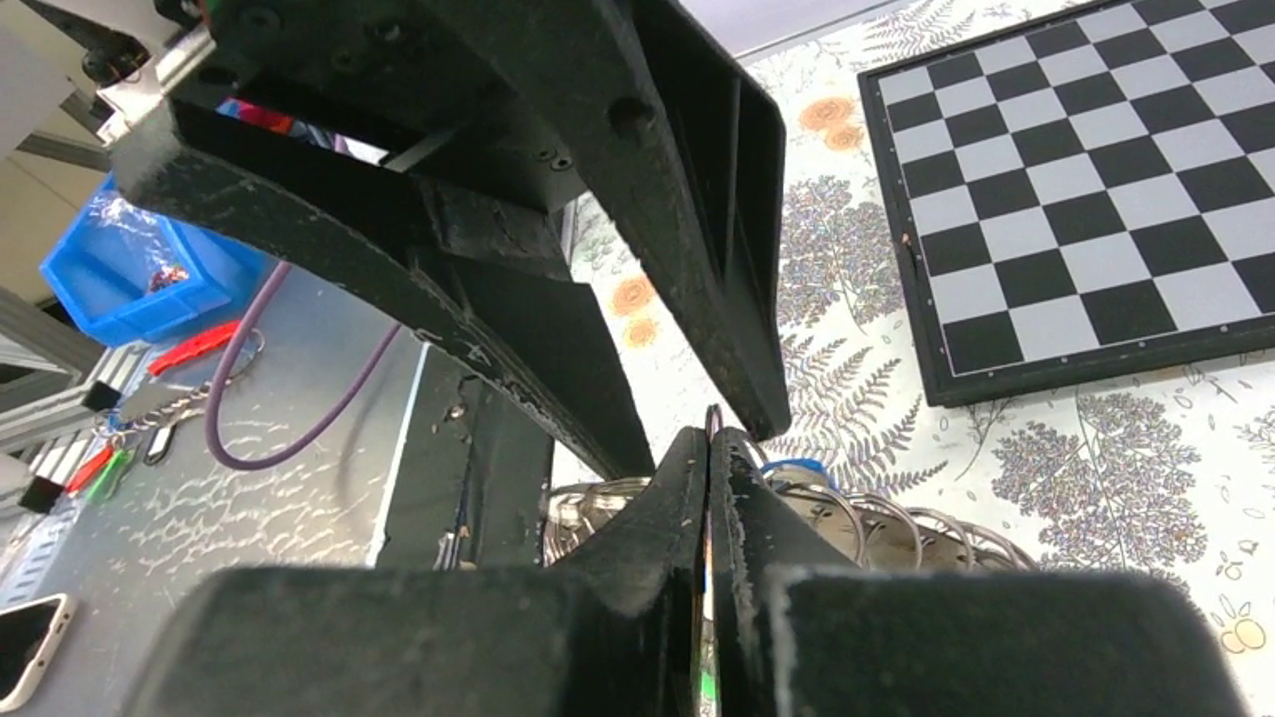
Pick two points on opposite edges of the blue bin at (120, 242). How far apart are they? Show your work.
True size ~ 16.7 cm
Edge pixels: (63, 236), (220, 318)
Apparent size = sqrt((220 - 63)**2 + (318 - 236)**2) = 177 px
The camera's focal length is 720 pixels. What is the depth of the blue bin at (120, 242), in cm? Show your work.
Distance = focal length * true size / apparent size = 720 * 16.7 / 177 = 67.9 cm
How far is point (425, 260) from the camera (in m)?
0.147
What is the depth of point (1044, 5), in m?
0.570
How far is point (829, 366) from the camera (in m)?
0.433
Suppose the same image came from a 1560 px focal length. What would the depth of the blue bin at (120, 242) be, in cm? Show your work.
Distance = focal length * true size / apparent size = 1560 * 16.7 / 177 = 147.2 cm
